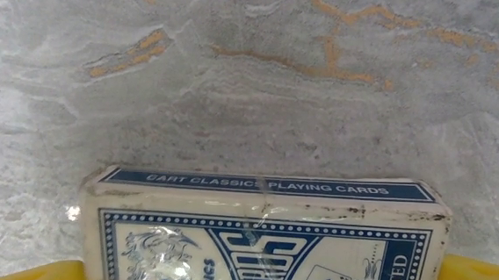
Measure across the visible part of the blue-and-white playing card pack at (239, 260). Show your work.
Actual size ≈ 9.0 cm
Endpoints: (84, 260), (441, 260)
Apparent size = 441 − 84 = 357 px
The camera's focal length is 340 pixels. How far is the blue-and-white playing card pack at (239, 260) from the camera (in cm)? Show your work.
Distance from the camera = focal length × actual size ÷ apparent size = 340 × 9.0 ÷ 357 = 8.6 cm
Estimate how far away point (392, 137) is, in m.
0.094
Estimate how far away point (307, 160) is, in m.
0.096
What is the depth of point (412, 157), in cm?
9.6
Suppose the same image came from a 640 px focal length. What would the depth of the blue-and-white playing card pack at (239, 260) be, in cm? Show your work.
Distance from the camera = focal length × actual size ÷ apparent size = 640 × 9.0 ÷ 357 = 16.1 cm
